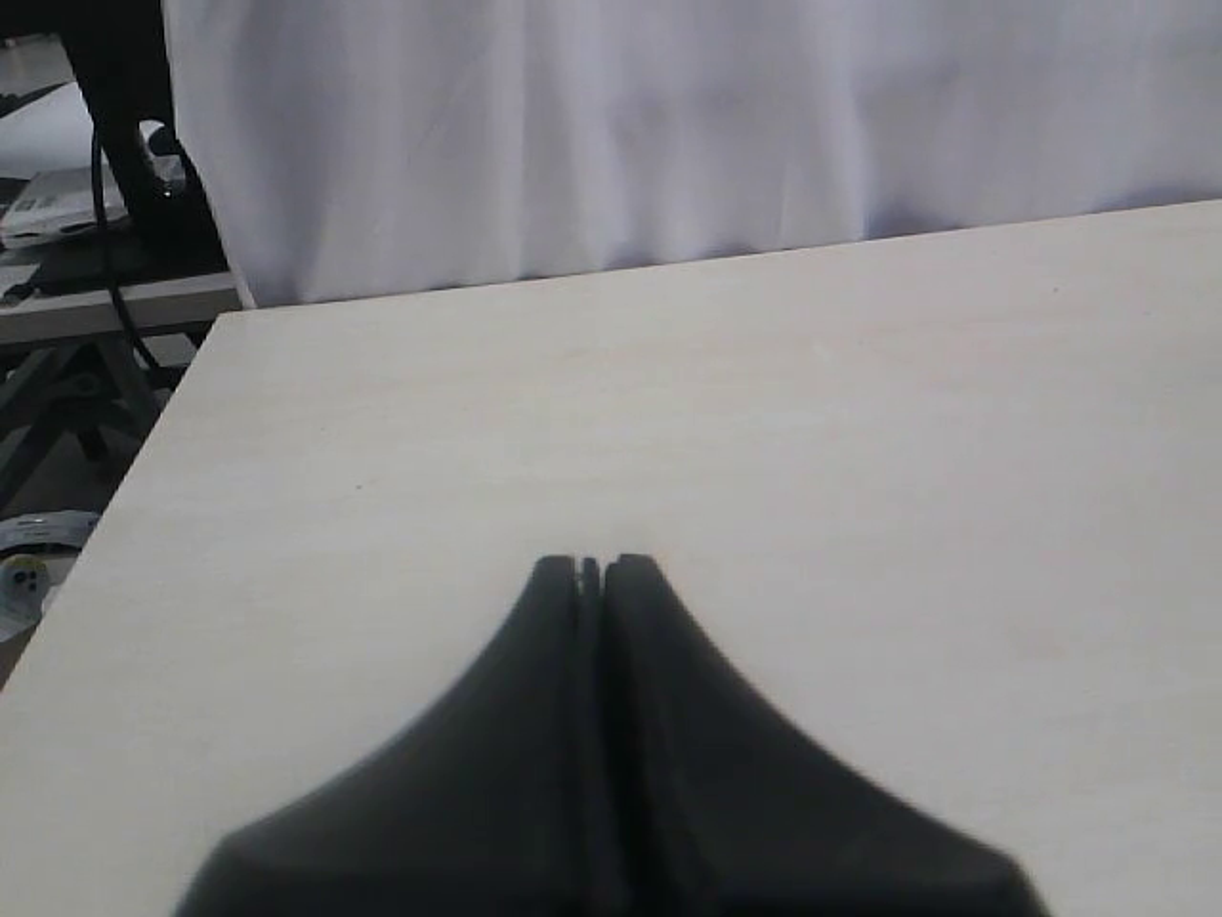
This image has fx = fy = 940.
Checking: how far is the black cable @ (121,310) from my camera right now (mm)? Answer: 894
